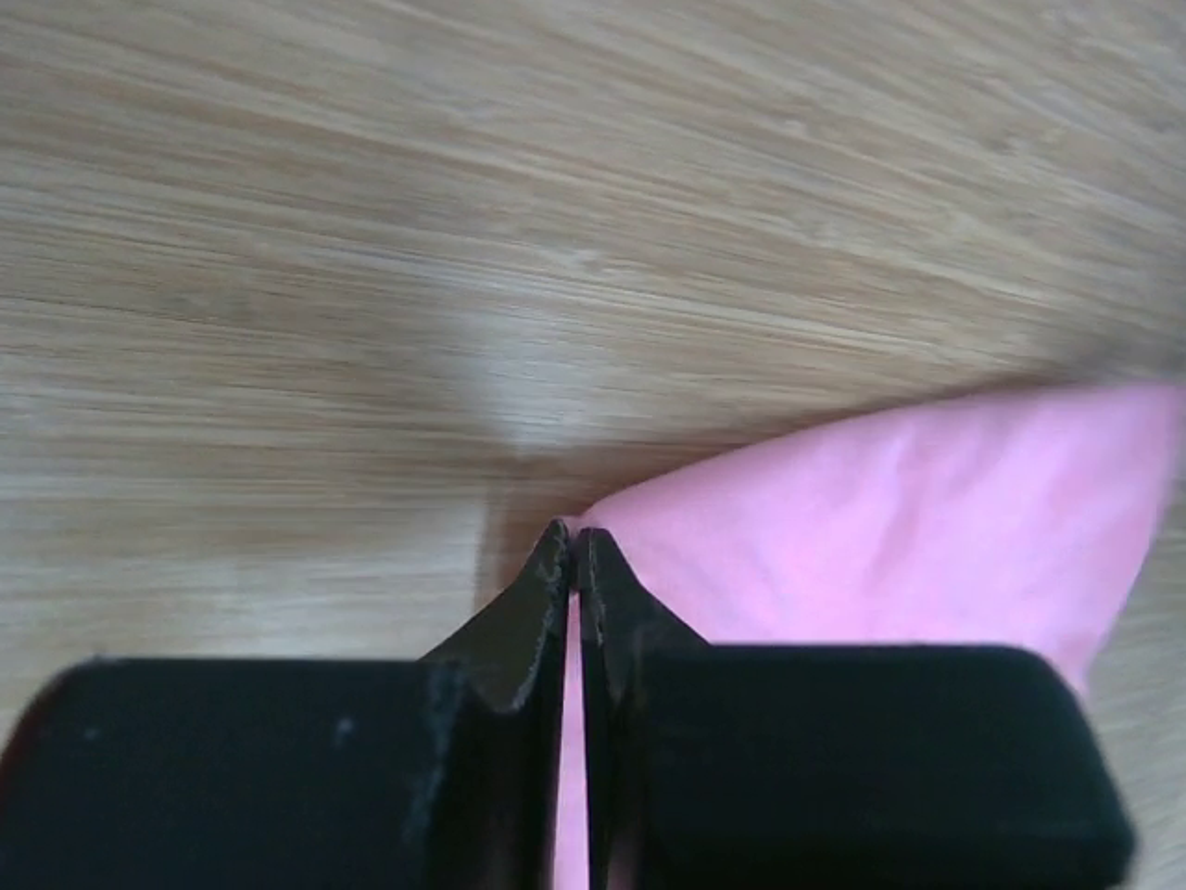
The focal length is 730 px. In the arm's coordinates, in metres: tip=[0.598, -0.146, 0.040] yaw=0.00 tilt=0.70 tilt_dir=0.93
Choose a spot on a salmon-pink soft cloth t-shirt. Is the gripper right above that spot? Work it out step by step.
Salmon-pink soft cloth t-shirt: at (977, 518)
Going straight down, the gripper lands at: (540, 505)
Gap right in the image: about 0.144 m
Gap up in the image: about -0.029 m
Image right, in the arm's axes = (cos(yaw), sin(yaw)) = (cos(0.00), sin(0.00)) = (1.000, 0.000)
Image up, in the arm's axes = (-sin(yaw), cos(yaw)) = (0.000, 1.000)
Move = gap right * image right + gap up * image up = 0.144 * (1.000, 0.000) + (-0.029) * (0.000, 1.000) = (0.144, -0.029) m
Target = tip + move = (0.598, -0.146) + (0.144, -0.029) = (0.742, -0.175) m
Length of the move = sqrt(0.144^2 + (-0.029)^2) = 0.147 m
Lined up (within 0.02 m)? 0.147 >= 0.02, so no
